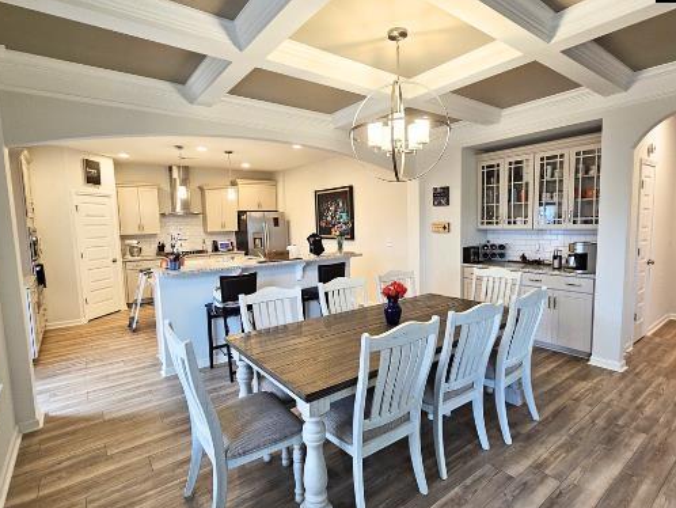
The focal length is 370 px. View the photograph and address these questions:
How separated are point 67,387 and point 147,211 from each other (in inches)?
157

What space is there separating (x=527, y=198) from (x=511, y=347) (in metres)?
2.49

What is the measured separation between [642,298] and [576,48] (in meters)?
3.11

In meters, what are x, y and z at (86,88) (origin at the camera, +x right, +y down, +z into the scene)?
(-1.86, -1.22, 2.85)

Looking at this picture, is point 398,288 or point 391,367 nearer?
point 391,367

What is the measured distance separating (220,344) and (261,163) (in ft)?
13.1

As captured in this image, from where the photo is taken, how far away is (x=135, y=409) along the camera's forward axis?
2.99 meters

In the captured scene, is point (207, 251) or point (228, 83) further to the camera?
point (207, 251)

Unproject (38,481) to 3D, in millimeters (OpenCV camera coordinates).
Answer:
(-1713, 1308, 2187)

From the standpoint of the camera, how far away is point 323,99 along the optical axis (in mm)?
3555

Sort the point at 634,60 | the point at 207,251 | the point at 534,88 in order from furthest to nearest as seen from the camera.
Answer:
the point at 207,251 > the point at 534,88 > the point at 634,60

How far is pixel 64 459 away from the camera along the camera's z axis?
94.0 inches

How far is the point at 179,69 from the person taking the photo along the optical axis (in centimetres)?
290

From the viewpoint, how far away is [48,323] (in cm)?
548

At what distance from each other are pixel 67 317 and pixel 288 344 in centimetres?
493

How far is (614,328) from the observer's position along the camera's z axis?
11.0 ft

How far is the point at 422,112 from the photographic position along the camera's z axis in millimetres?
4022

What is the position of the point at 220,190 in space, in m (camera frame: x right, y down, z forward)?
(-2.26, -1.22, 7.34)

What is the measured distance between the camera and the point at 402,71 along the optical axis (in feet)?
9.87

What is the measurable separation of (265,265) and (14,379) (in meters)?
2.18

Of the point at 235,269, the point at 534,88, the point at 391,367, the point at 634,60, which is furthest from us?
the point at 235,269

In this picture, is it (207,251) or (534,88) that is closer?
(534,88)

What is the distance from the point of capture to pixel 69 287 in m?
5.55
